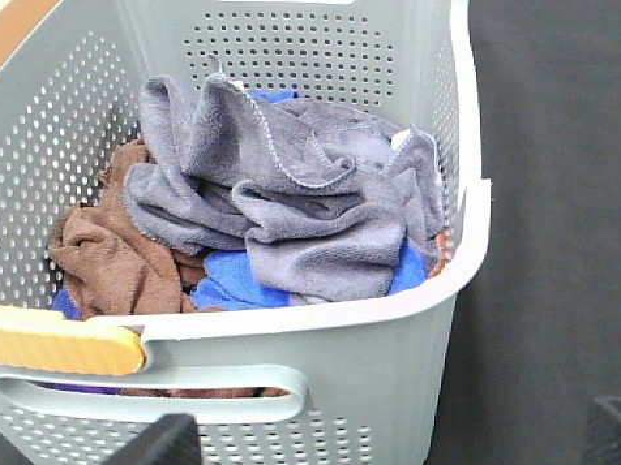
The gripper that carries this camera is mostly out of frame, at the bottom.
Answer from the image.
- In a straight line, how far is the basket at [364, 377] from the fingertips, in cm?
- about 13.5 cm
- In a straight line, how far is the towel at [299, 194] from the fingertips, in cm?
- about 28.3 cm
